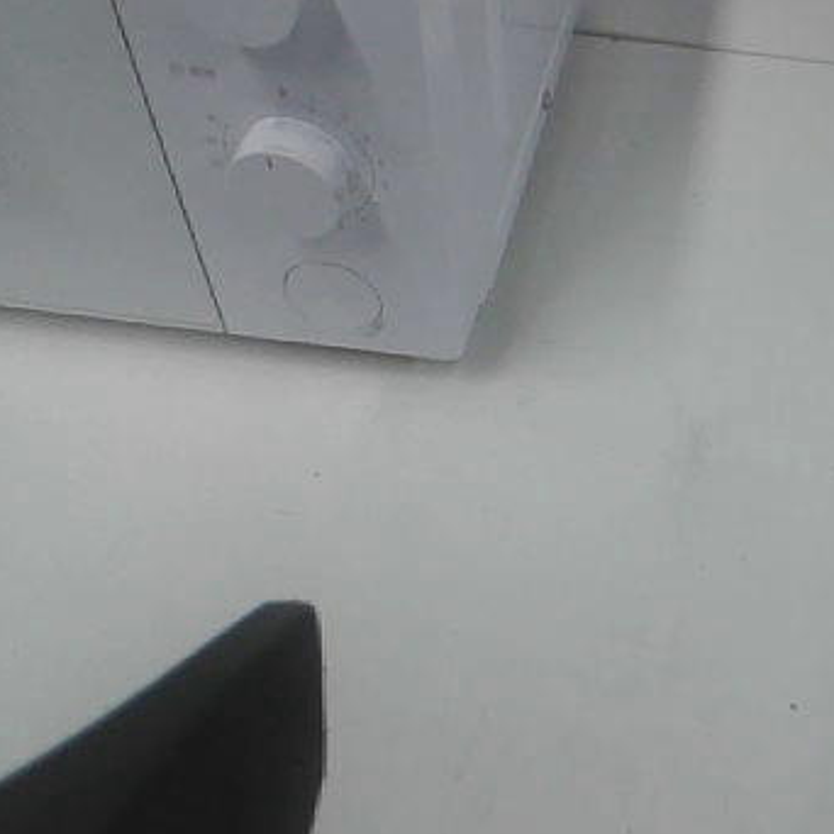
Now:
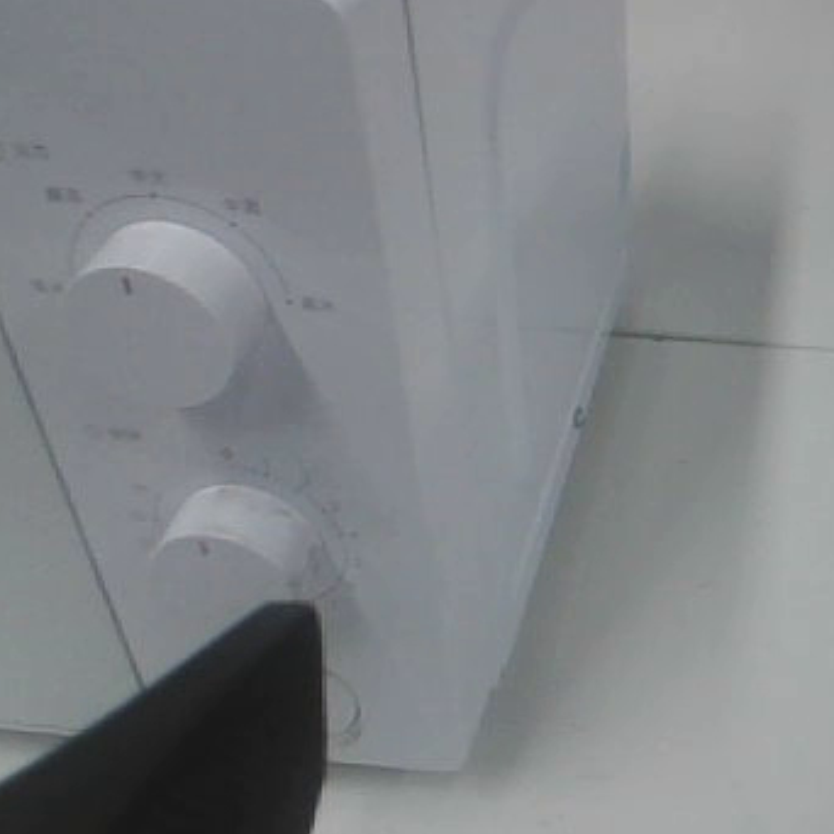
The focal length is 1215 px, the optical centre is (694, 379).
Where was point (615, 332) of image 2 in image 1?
[577, 31]
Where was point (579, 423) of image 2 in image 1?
[547, 104]
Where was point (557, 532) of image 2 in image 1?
[528, 195]
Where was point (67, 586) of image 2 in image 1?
[151, 199]
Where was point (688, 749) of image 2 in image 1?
[633, 357]
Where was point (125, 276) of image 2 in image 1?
out of view
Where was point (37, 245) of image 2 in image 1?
out of view
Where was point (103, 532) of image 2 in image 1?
[182, 155]
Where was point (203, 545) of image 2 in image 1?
[269, 160]
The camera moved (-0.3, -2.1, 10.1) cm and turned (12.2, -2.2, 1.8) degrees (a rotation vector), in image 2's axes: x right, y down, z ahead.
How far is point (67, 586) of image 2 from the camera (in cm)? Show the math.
Match in image 1: (151, 199)
Lens distortion: small
With the camera's turn undone = (151, 199) rotated by (-12.2, 2.2, -1.8) degrees = (209, 476)
Disparity in x = 209 - 67 = 142 px
Pixels from centre = 209 - 694 = -485 px
Depth = (focal length * move right - pixels from centre * move ahead) / disparity = (1215 * (-0.3) - (-485) * 10.1) / 142 = (-364.5 - (-4898.5)) / 142 = 4534 / 142 = 31.9 cm
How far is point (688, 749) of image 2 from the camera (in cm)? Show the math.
Match in image 1: (633, 357)
Lens distortion: small
With the camera's turn undone = (633, 357) rotated by (-12.2, 2.2, -1.8) degrees = (683, 620)
Disparity in y = 620 - 749 = -129 px
Pixels from centre = 620 - 379 = 241 px
Depth = (focal length * move down - pixels from centre * move ahead) / disparity = (1215 * (-2.1) - 241 * 10.1) / (-129) = (-2551.5 - 2434.1) / (-129) = -4985.6 / (-129) = 38.6 cm
